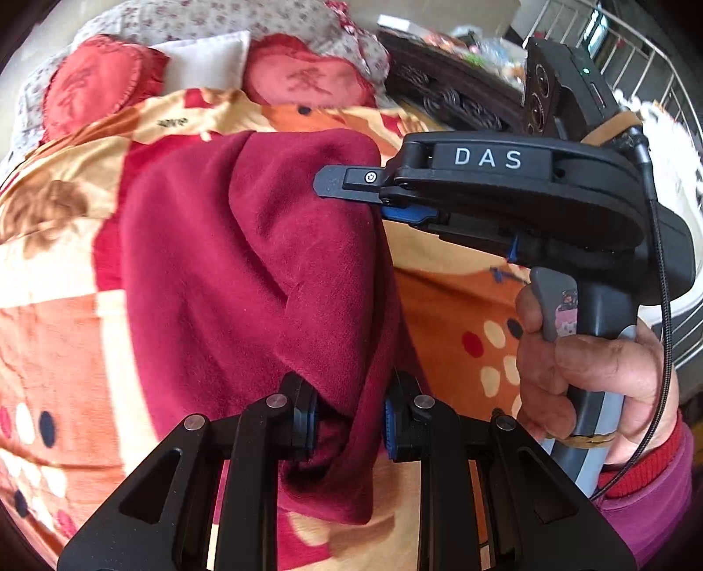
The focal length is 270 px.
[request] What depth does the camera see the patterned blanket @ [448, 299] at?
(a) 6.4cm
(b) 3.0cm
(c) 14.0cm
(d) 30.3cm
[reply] d
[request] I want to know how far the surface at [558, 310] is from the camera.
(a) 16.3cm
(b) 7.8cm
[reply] b
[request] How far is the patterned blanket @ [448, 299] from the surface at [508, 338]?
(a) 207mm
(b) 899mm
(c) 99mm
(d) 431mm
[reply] c
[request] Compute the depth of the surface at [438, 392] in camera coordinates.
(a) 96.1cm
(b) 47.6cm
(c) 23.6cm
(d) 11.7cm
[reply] c
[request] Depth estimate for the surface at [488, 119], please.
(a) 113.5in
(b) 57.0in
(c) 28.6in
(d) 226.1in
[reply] c
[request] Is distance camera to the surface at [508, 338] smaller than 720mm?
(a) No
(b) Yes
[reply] b
